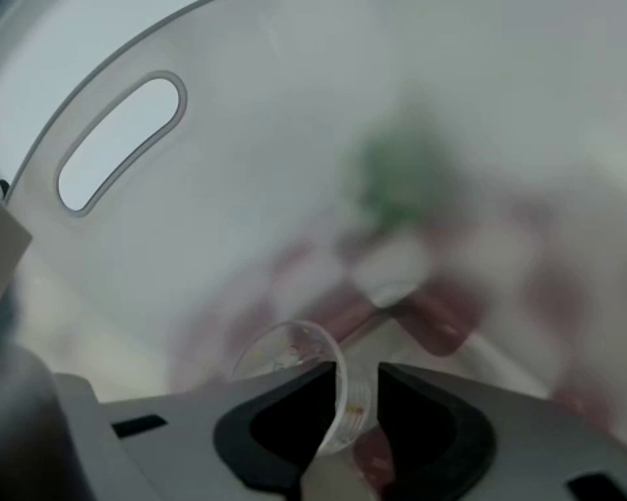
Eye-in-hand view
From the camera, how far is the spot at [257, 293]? The camera is 281 millimetres from the spot at [257, 293].
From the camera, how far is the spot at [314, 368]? The camera is 90 millimetres from the spot at [314, 368].
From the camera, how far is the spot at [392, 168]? The camera is 216 millimetres from the spot at [392, 168].
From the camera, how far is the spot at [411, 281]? The camera is 182 millimetres from the spot at [411, 281].
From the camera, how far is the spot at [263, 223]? The camera is 255 millimetres from the spot at [263, 223].
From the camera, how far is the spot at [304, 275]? The camera is 259 millimetres from the spot at [304, 275].
